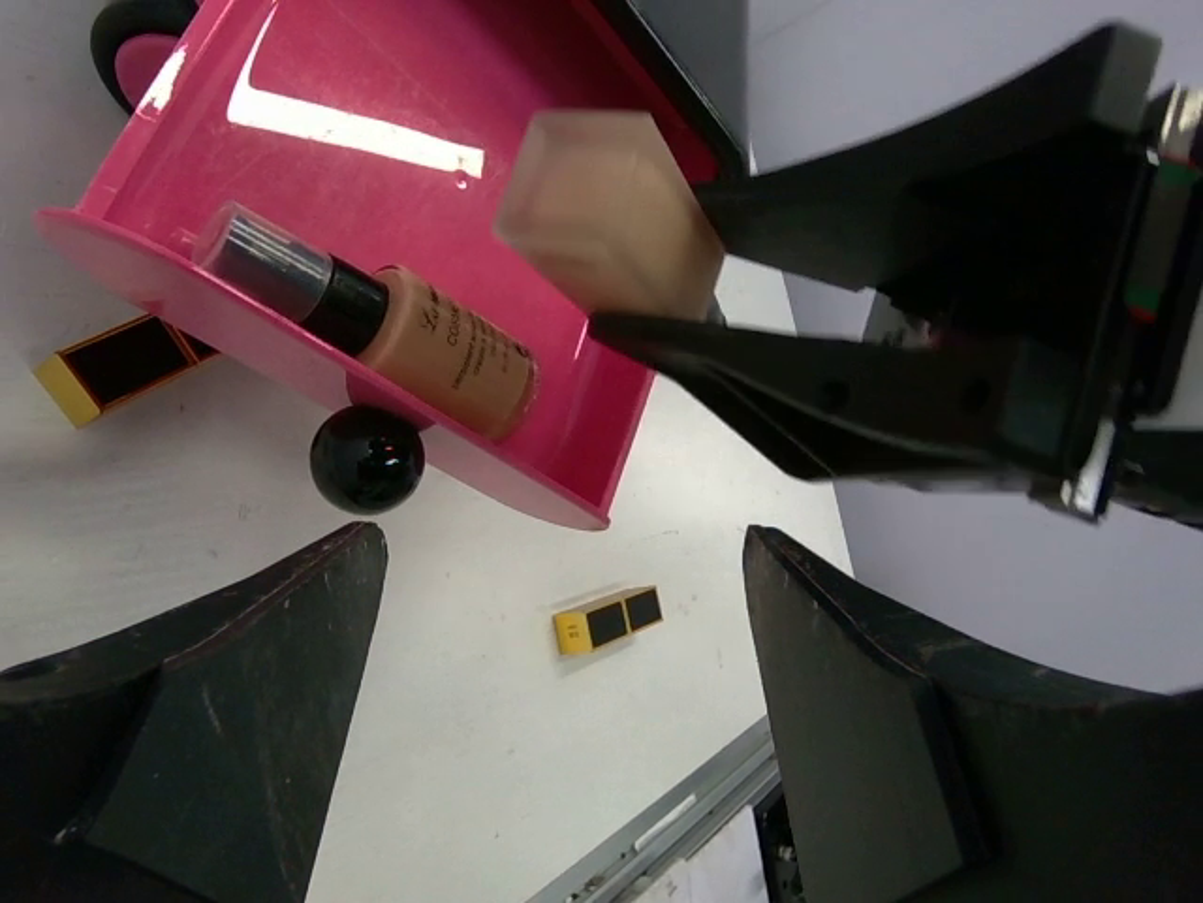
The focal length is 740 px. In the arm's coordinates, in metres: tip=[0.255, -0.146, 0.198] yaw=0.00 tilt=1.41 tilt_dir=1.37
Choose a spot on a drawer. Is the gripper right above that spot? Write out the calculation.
Drawer: at (470, 113)
Spot straight below the gripper: (160, 642)
Offset right in the picture ≈ 0.004 m
Offset up in the picture ≈ 0.160 m
Picture right, in the arm's axes = (cos(yaw), sin(yaw)) = (cos(0.00), sin(0.00)) = (1.000, 0.000)
Picture up, in the arm's axes = (-sin(yaw), cos(yaw)) = (0.000, 1.000)
Move = offset right × picture right + offset up × picture up = 0.004 × (1.000, 0.000) + 0.160 × (0.000, 1.000) = (0.004, 0.160) m
Goal = tip + move = (0.255, -0.146) + (0.004, 0.160) = (0.259, 0.014) m
Length of the move = √(0.004² + 0.160²) = 0.160 m
Lined up (within 0.02 m)? 0.160 ≥ 0.02, so no
